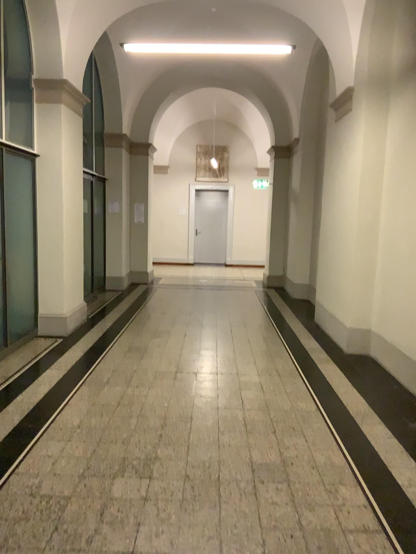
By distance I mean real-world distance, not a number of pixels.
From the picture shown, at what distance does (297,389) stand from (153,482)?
5.95 ft

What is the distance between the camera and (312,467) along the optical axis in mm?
2842

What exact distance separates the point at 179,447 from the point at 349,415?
1390 millimetres

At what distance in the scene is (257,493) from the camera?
2.56 metres

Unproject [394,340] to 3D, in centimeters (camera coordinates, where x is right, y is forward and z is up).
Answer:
(187, 462, -69)

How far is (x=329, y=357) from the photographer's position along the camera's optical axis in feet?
16.2

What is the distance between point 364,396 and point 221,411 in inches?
51.3

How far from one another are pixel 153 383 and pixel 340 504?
204 cm

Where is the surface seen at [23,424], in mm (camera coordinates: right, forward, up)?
(-1308, 3309, -1095)

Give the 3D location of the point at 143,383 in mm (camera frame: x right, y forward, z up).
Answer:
(-570, 4117, -997)

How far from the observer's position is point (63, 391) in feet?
12.7

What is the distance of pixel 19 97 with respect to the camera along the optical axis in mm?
4891

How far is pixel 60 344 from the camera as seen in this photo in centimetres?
497

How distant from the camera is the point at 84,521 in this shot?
2279 mm

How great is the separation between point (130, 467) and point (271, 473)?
0.84 metres

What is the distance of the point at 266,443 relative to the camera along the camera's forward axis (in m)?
3.11

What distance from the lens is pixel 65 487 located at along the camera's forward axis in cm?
257
